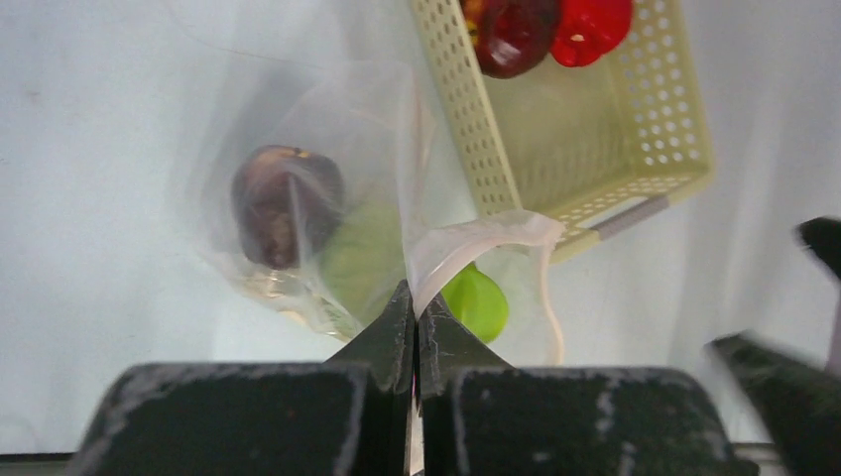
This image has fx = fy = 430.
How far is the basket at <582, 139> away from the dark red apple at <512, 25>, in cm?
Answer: ~15.5 cm.
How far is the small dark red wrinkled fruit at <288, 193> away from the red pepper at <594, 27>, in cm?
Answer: ~28.6 cm.
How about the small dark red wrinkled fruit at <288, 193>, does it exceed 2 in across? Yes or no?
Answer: Yes.
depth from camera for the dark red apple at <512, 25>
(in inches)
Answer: ~12.6 in.
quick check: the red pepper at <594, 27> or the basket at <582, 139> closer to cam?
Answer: The red pepper.
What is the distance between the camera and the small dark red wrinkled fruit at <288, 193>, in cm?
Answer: ~31.3 cm.
